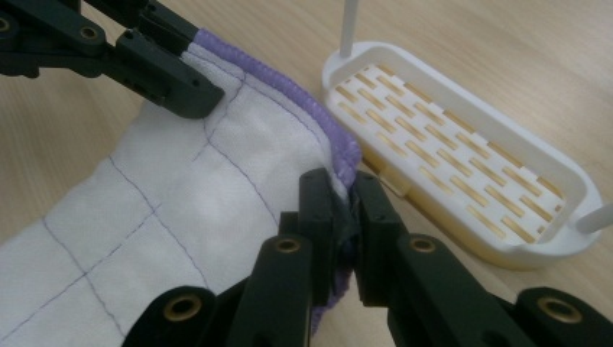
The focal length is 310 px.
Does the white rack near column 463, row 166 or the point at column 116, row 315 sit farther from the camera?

white rack near column 463, row 166

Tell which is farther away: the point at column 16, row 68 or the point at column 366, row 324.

point at column 366, row 324

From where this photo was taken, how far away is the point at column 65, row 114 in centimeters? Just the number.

20.9

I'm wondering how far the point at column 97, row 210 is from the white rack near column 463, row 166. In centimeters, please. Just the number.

20.6

